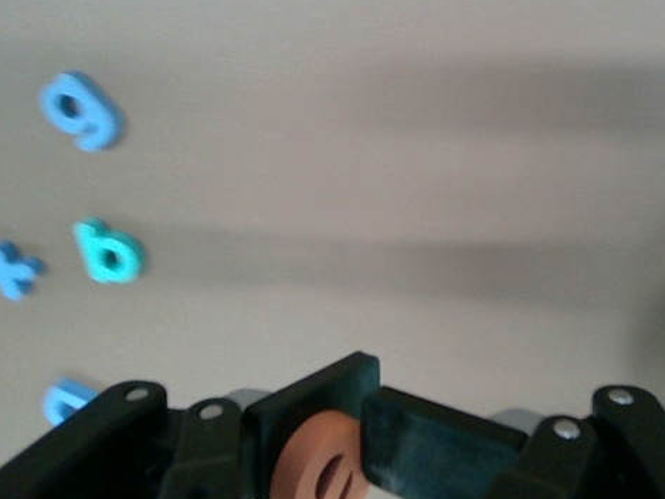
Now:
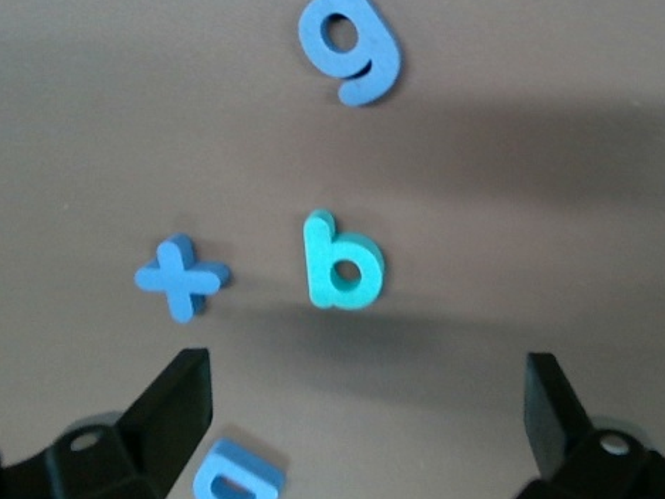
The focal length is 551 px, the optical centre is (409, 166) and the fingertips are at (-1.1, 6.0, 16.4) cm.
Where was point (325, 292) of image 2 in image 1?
[99, 271]
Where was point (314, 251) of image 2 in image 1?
[85, 245]
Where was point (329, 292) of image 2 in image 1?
[101, 271]
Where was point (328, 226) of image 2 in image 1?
[92, 227]
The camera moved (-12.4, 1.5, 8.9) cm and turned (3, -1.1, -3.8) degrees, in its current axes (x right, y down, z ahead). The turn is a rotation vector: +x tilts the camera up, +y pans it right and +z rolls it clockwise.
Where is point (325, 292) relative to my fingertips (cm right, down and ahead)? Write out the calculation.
In image 1: (99, 271)
Lens distortion: small
Corrected for the turn = (99, 271) rotated by (-3, 1.1, 3.8) degrees = (102, 279)
Shift in x = 102 − 325 = -223 px
Pixels from centre = 102 − 409 = -307 px
Depth = (focal length × move right − pixels from centre × move ahead) / shift = (551 × (-12.4) − (-307) × 8.9) / (-223) = (-6832.4 − (-2732.3)) / (-223) = -4100.1 / (-223) = 18.4 cm
Right of the camera = (x − centre x) × depth / focal length = (325 − 409) × 18.4 / 551 = -2.8 cm
Down from the camera = (y − centre y) × depth / focal length = (292 − 166) × 18.4 / 551 = 4.2 cm
Offset = (right, down, depth) − fingertips = (-2.8, 4.2, 18.4) − (-1.1, 6.0, 16.4) = (-1.7, -1.8, 2.0) cm
Between the fingers? no
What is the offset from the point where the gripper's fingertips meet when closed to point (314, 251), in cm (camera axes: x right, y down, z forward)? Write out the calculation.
In image 1: (85, 245)
Lens distortion: small
Corrected for the turn = (85, 245) rotated by (-3, 1.1, 3.8) degrees = (91, 252)
Shift in x = 91 − 314 = -223 px
Pixels from centre = 91 − 409 = -318 px
Depth = (focal length × move right − pixels from centre × move ahead) / shift = (551 × (-12.4) − (-318) × 8.9) / (-223) = (-6832.4 − (-2830.2)) / (-223) = -4002.2 / (-223) = 17.9 cm
Right of the camera = (x − centre x) × depth / focal length = (314 − 409) × 17.9 / 551 = -3.1 cm
Down from the camera = (y − centre y) × depth / focal length = (251 − 166) × 17.9 / 551 = 2.8 cm
Offset = (right, down, depth) − fingertips = (-3.1, 2.8, 17.9) − (-1.1, 6.0, 16.4) = (-2.0, -3.2, 1.5) cm
Between the fingers? no
